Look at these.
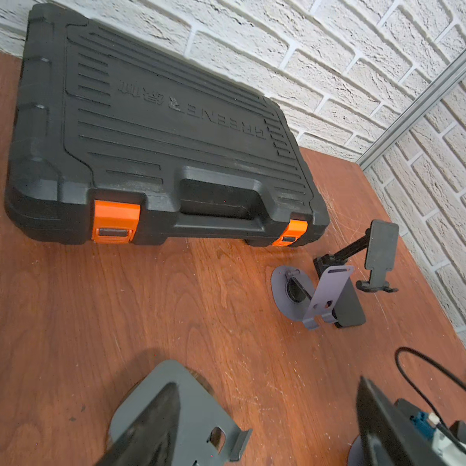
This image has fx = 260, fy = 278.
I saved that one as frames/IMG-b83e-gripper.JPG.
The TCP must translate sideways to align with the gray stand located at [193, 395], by 0.07 metres left.
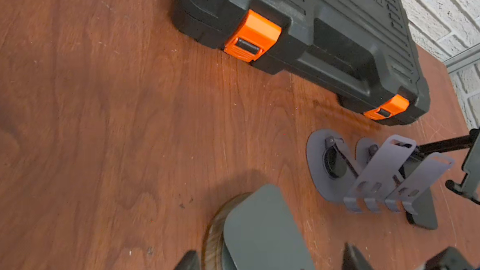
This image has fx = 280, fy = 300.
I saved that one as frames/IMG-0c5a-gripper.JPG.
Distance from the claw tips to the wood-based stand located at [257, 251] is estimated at 0.13 metres.
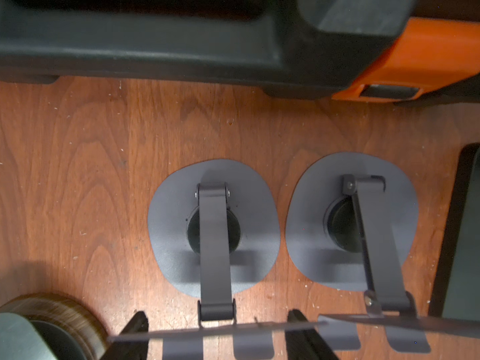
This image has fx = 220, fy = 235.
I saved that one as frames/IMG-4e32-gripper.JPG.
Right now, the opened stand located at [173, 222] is 0.07 metres from the gripper tips.
